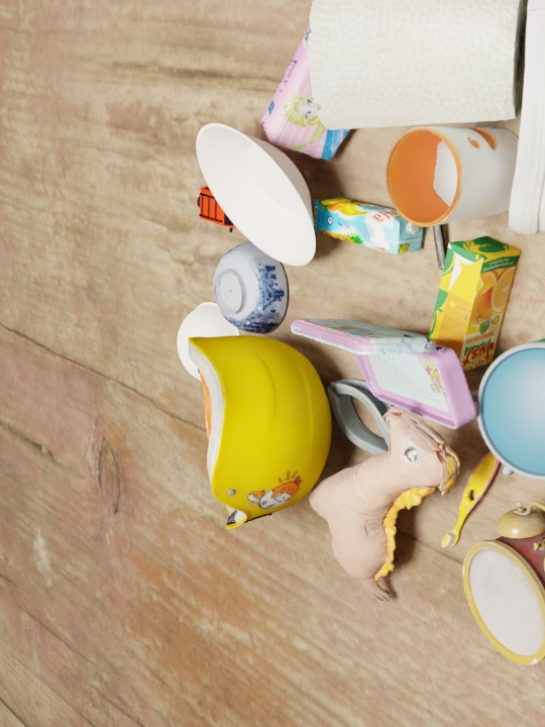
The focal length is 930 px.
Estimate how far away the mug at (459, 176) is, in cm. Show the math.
Edge pixels: (386, 176), (513, 176)
True size ≈ 11.2 cm
Apparent size = 513 − 386 = 127 px
Depth = focal length × true size ÷ apparent size = 930 × 11.2 ÷ 127 = 82.0 cm
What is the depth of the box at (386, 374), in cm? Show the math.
Edge pixels: (290, 325), (472, 397)
True size ≈ 18.7 cm
Apparent size = √((472 − 290)² + (397 − 325)²) = 196 px
Depth = focal length × true size ÷ apparent size = 930 × 18.7 ÷ 196 = 88.7 cm
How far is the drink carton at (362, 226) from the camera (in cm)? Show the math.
Edge pixels: (314, 209), (424, 237)
True size ≈ 11.6 cm
Apparent size = √((424 − 314)² + (237 − 209)²) = 114 px
Depth = focal length × true size ÷ apparent size = 930 × 11.6 ÷ 114 = 94.6 cm
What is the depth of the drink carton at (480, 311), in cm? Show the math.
Edge pixels: (496, 239), (464, 369)
True size ≈ 12.5 cm
Apparent size = √((496 − 464)² + (369 − 239)²) = 134 px
Depth = focal length × true size ÷ apparent size = 930 × 12.5 ÷ 134 = 86.8 cm
